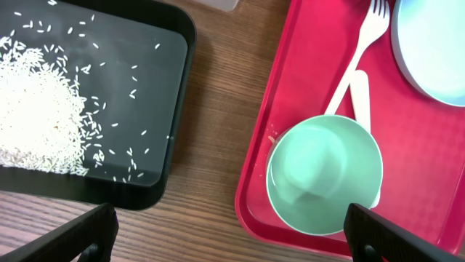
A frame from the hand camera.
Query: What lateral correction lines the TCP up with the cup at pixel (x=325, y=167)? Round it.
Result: 4 in to the right
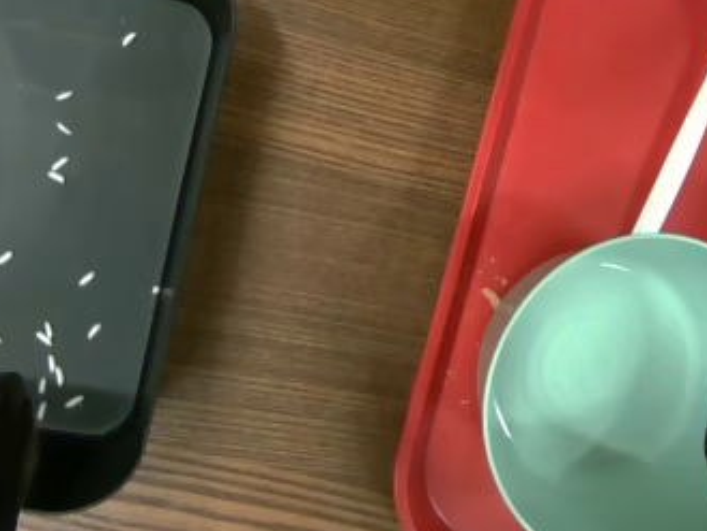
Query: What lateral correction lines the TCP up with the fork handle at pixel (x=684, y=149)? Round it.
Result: 5 in to the right
